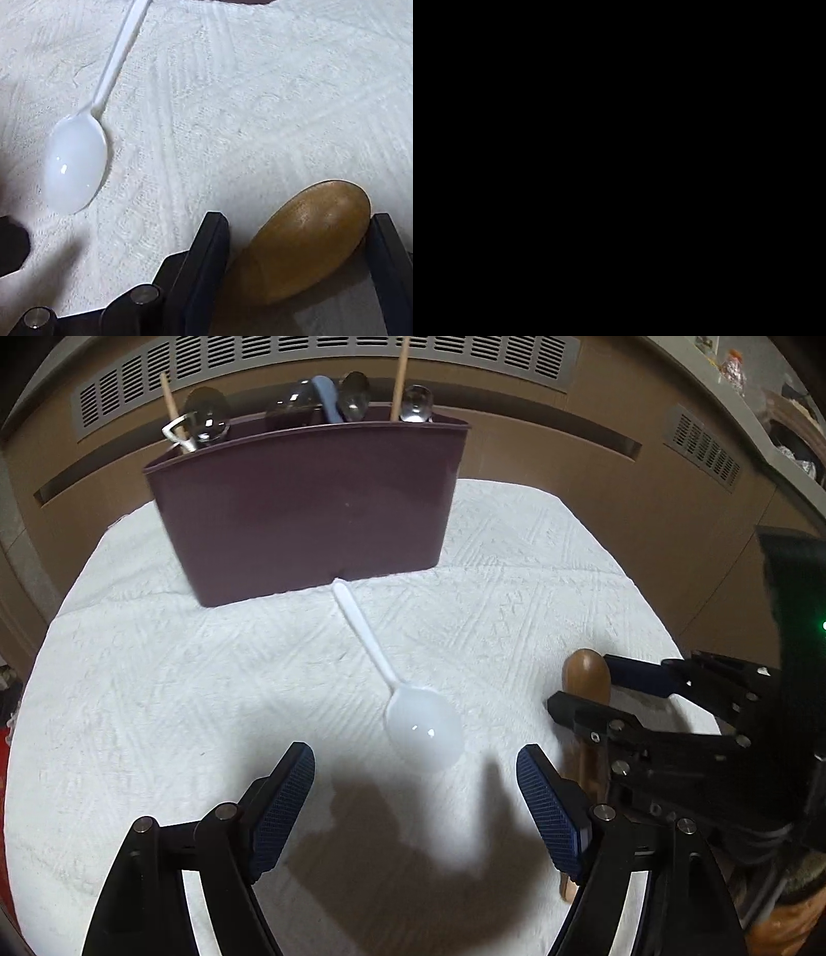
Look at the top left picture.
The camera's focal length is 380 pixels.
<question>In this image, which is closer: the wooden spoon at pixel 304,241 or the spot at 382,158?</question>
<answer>the wooden spoon at pixel 304,241</answer>
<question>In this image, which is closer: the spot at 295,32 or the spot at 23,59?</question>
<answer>the spot at 295,32</answer>
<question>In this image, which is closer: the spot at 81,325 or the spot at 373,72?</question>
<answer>the spot at 81,325</answer>
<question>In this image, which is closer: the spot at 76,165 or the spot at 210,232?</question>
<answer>the spot at 210,232</answer>
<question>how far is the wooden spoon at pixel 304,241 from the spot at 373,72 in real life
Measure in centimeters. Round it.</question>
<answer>9 cm</answer>
